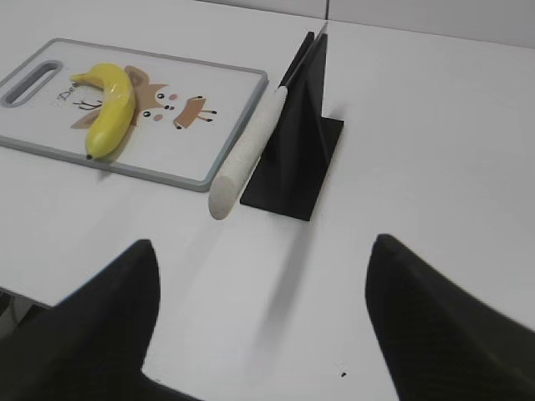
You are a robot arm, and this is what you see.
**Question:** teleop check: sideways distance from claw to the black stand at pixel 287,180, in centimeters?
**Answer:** 2.7 centimeters right

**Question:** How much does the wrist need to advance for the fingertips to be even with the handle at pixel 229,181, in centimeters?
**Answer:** approximately 14.9 centimeters

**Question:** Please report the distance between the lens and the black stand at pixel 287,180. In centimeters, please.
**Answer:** approximately 41.0 centimeters

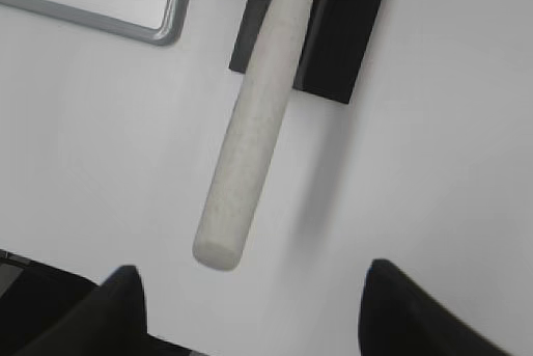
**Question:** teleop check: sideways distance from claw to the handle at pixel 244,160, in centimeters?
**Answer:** 0.2 centimeters left

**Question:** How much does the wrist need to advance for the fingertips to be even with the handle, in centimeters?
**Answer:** approximately 6.9 centimeters

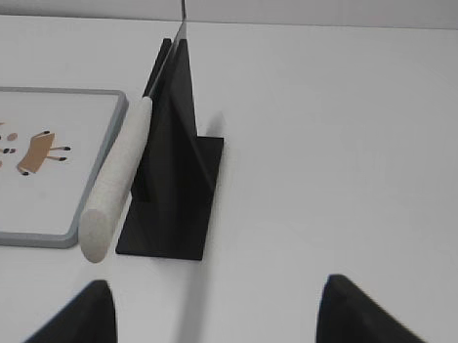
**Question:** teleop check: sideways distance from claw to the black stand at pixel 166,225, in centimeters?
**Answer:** 4.0 centimeters left

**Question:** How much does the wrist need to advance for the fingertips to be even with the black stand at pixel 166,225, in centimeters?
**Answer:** approximately 26.9 centimeters

